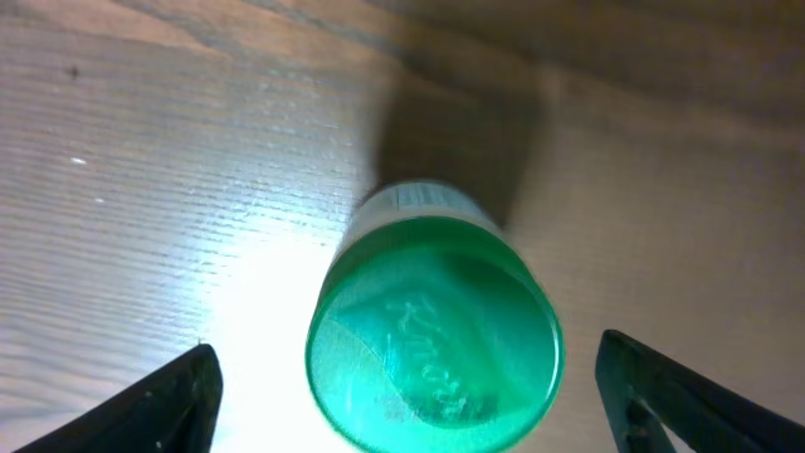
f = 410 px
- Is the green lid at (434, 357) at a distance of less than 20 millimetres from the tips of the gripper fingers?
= yes
